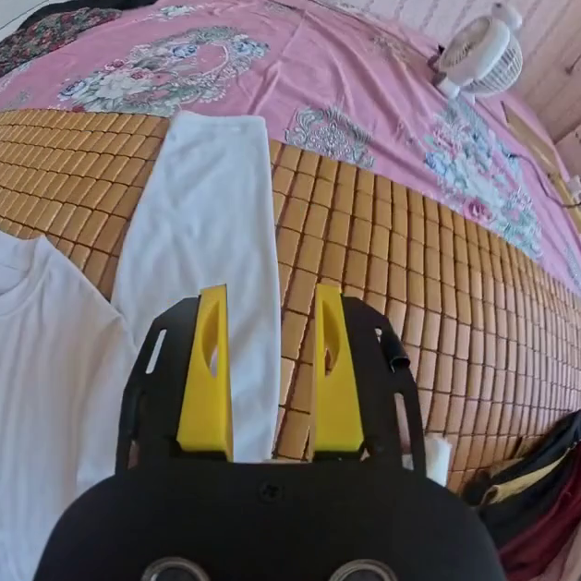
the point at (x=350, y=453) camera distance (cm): 6
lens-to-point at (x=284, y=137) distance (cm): 26
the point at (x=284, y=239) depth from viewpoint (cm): 22
